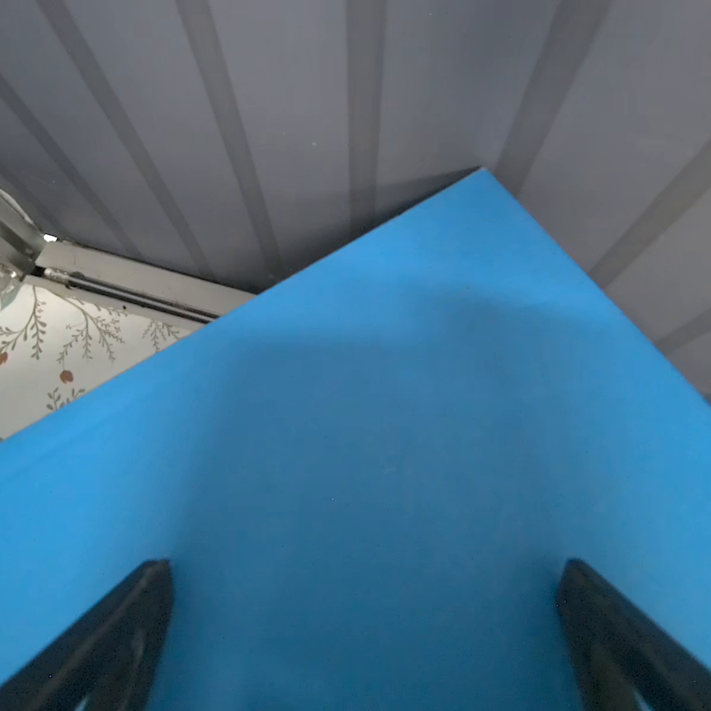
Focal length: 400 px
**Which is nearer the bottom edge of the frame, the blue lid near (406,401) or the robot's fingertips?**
The robot's fingertips are closer to the bottom edge than the blue lid near (406,401).

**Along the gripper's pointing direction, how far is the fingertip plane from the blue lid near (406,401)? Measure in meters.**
The remaining forward travel before the fingers are even with the blue lid near (406,401) is 0.038 meters.

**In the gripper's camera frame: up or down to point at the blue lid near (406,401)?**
In the wrist camera image, pointing straight at the blue lid near (406,401) requires the gripper to move up.

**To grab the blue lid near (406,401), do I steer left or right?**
To reach the blue lid near (406,401), the hand has to go right.

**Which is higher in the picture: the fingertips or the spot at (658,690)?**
The fingertips are higher in the picture.

